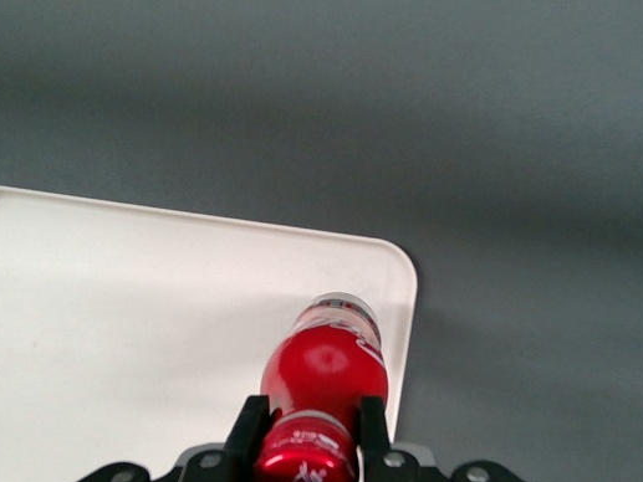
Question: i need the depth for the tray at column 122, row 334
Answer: 39.0 cm

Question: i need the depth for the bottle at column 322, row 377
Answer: 16.1 cm

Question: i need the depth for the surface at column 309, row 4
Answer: 37.2 cm

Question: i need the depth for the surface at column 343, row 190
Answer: 37.2 cm

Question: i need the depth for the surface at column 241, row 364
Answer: 38.1 cm

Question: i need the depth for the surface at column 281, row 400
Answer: 15.6 cm

